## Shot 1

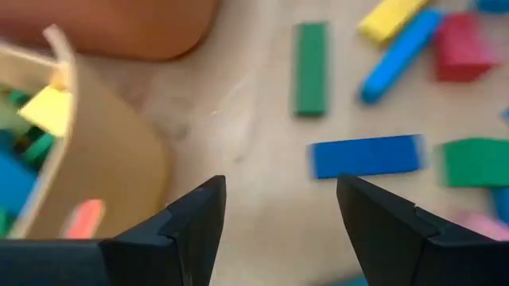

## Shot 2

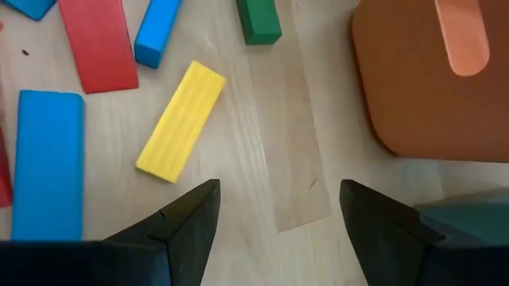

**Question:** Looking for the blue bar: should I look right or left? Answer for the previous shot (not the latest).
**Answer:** Right.

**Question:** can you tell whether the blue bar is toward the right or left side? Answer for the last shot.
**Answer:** Left.

